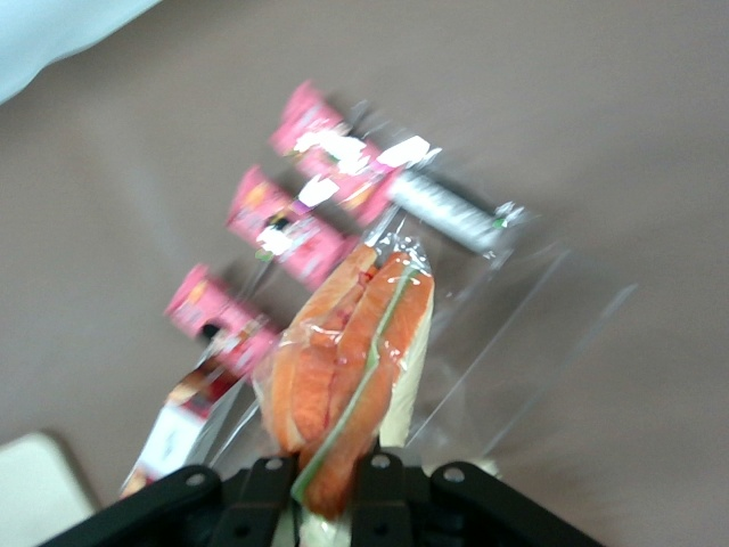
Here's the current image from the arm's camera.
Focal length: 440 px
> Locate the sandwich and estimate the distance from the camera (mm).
(x=354, y=354), 137 millimetres
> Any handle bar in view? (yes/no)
no
